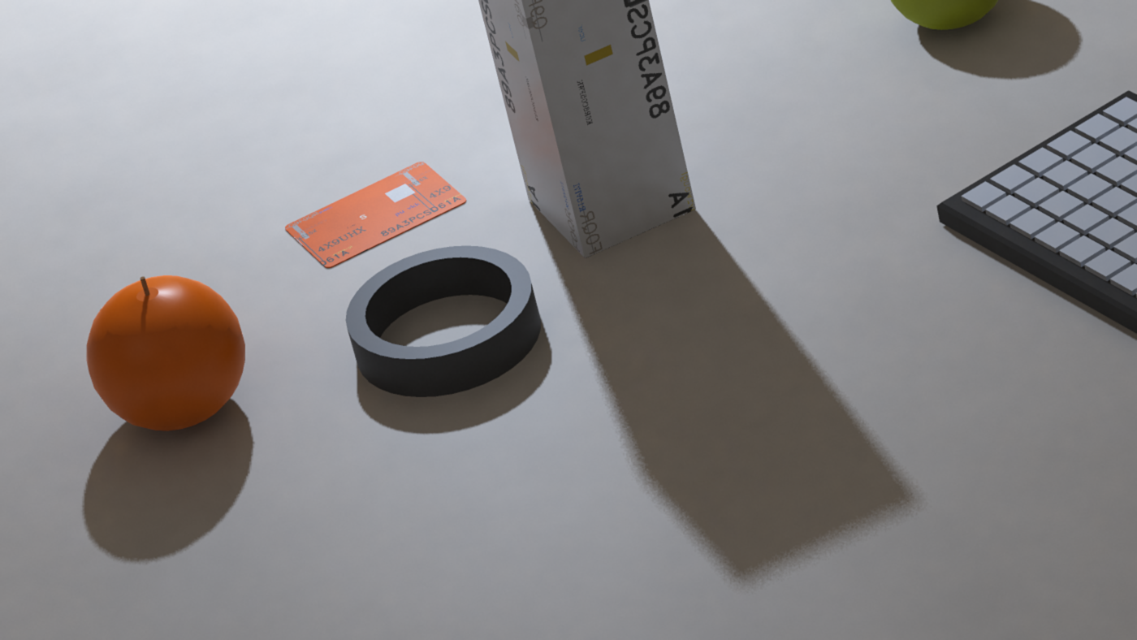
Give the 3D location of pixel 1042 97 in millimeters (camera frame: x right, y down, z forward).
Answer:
(248, -116, 2361)

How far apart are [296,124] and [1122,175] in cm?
48.9

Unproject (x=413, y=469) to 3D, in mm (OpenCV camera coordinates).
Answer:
(-76, 73, 2206)

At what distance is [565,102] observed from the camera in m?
2.275

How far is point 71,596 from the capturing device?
2179mm

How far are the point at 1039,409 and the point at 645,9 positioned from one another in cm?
30.0

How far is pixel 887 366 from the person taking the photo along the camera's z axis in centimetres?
219.6

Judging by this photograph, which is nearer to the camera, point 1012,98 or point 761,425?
point 761,425

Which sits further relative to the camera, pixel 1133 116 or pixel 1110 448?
pixel 1133 116

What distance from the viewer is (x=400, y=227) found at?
2383 millimetres

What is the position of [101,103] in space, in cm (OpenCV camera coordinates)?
(-26.5, -12.3, 255.2)

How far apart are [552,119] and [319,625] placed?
1.017ft

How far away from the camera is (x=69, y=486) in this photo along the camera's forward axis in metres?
2.254

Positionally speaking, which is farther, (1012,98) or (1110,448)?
(1012,98)

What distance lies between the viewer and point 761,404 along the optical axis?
7.191ft

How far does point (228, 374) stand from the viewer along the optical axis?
7.374 ft

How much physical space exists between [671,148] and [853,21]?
0.192 meters

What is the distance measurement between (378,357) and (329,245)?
0.147 meters

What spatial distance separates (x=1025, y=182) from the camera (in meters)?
2.272

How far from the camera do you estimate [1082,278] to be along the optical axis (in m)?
2.198

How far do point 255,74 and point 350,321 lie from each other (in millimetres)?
306
